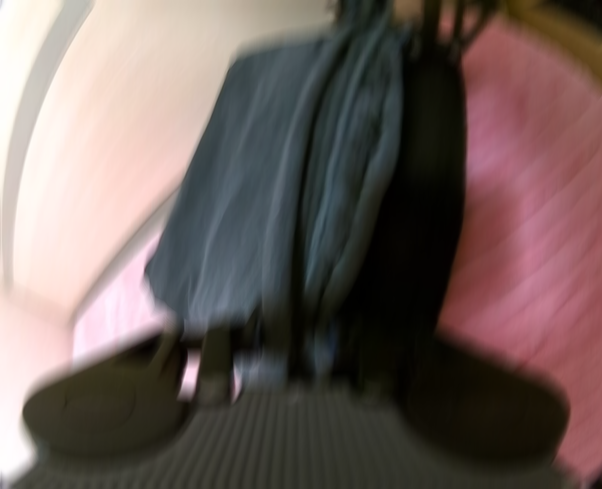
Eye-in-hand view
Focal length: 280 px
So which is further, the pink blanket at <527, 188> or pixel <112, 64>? Pixel <112, 64> is further.
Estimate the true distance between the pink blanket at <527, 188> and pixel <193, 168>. ~26 cm
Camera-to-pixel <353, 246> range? 11 cm.
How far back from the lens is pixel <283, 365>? Estimated at 11 cm.
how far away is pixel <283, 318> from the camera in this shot I'd estimate 11 cm.
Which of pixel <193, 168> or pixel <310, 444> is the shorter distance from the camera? Pixel <310, 444> is nearer the lens.
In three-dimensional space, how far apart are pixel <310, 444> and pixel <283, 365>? Somewhere around 6 cm.
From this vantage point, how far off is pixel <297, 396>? It's 6 cm away.
